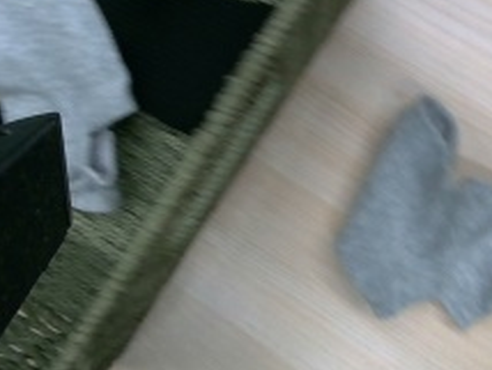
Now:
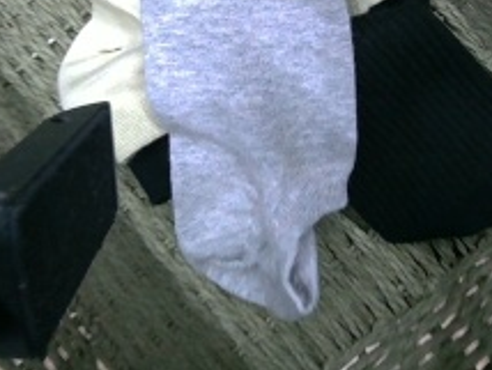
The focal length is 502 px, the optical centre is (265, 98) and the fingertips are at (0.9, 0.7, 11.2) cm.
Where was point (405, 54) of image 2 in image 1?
out of view
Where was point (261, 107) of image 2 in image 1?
[37, 51]
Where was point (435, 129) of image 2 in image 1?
[178, 35]
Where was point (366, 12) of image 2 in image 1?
out of view
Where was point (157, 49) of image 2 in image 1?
out of view
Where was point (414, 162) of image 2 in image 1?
[173, 62]
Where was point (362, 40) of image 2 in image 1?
out of view
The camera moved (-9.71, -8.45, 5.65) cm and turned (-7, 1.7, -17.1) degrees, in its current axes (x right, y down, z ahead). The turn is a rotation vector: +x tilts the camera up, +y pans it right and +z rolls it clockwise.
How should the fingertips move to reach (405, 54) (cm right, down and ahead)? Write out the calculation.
In image 1: out of view, so can't triangulate
Depth by eye ≈ 17.6 cm
Right of the camera = (x - centre x) · depth / focal length = (405 - 265) · 17.6 / 502 = 4.9 cm
Down from the camera = (y - centre y) · depth / focal length = (54 - 98) · 17.6 / 502 = -1.5 cm
Offset = (right, down, depth) - fingertips = (4.9, -1.5, 17.6) - (0.9, 0.7, 11.2) = (4.0, -2.2, 6.4) cm
Between the fingers? no
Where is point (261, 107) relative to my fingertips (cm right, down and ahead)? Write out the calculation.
In image 1: (37, 51)
Lens distortion: small
With the camera's turn undone = (37, 51) rotated by (7, -1.7, 17.1) degrees = (47, -83)
Shift in x = 47 - 261 = -214 px
Pixels from centre = 47 - 265 = -218 px
Depth = (focal length · move right - pixels from centre · move ahead) / shift = (502 · (-9.71) - (-218) · 5.65) / (-214) = (-4874.42 - (-1231.7)) / (-214) = -3642.72 / (-214) = 17.0 cm
Right of the camera = (x - centre x) · depth / focal length = (261 - 265) · 17.0 / 502 = -0.1 cm
Down from the camera = (y - centre y) · depth / focal length = (107 - 98) · 17.0 / 502 = 0.3 cm
Offset = (right, down, depth) - fingertips = (-0.1, 0.3, 17.0) - (0.9, 0.7, 11.2) = (-1.0, -0.4, 5.8) cm
Between the fingers? no
